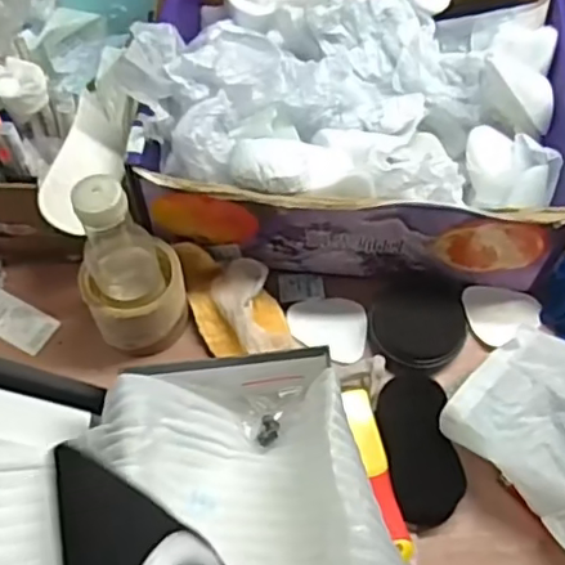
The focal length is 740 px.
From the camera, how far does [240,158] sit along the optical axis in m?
0.644

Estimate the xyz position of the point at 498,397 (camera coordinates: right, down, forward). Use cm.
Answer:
(18.3, 9.8, 61.0)

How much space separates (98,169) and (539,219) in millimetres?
384

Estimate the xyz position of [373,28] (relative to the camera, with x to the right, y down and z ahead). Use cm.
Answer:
(9.3, -25.3, 75.3)

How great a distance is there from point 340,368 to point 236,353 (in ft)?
0.333

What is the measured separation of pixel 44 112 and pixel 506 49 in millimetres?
448

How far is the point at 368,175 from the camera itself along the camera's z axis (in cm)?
63.1

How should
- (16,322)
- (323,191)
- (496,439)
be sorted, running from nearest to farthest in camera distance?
(496,439) → (323,191) → (16,322)

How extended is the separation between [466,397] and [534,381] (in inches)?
2.33

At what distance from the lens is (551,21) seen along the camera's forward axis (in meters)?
0.760

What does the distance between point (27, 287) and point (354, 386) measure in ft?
1.111

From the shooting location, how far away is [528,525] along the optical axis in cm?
61.8

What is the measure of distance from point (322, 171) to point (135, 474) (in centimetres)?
31.6

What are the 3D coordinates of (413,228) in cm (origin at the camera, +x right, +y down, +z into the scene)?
(11.7, -4.7, 65.2)

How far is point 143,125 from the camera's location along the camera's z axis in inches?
25.66

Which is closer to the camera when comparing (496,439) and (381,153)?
(496,439)

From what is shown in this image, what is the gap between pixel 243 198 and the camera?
0.638 meters

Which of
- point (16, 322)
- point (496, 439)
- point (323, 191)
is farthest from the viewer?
point (16, 322)

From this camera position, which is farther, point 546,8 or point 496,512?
point 546,8

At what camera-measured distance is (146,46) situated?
24.77 inches

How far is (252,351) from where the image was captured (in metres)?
0.687

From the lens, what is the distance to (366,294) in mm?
736
